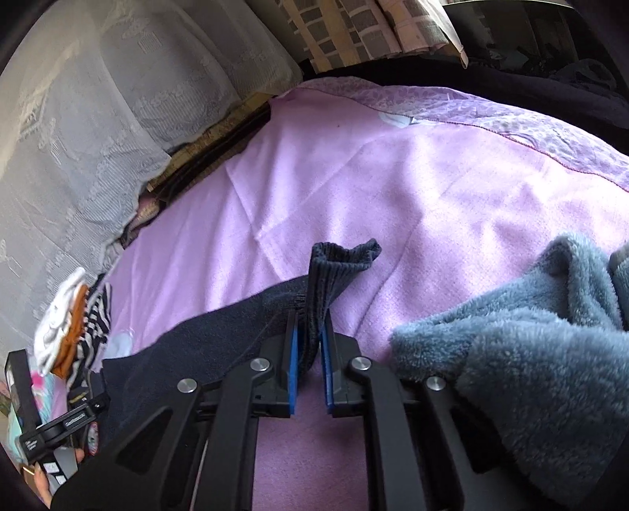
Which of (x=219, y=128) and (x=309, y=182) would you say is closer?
(x=309, y=182)

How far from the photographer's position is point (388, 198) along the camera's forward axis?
0.177 meters

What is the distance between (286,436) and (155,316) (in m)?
0.234

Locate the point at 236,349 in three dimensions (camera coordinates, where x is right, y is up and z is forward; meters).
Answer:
(-0.051, -0.064, 0.153)

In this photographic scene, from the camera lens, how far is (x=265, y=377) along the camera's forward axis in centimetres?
7.2

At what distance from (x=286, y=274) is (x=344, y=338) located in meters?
0.097

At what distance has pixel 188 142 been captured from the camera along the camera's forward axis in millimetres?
506

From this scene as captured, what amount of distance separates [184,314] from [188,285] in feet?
0.128

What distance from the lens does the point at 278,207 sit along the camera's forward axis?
24.9 cm

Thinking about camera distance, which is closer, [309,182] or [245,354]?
[245,354]

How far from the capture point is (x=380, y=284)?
135 mm

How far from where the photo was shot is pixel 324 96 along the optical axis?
0.373 metres

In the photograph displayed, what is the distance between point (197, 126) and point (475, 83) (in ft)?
1.961

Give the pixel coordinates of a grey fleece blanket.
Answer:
(519, 354)

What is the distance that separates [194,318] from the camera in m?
0.187

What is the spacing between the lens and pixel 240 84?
514 millimetres

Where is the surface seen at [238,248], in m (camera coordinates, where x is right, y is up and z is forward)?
(-0.074, 0.008, 0.240)

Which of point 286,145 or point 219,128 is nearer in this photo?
point 286,145
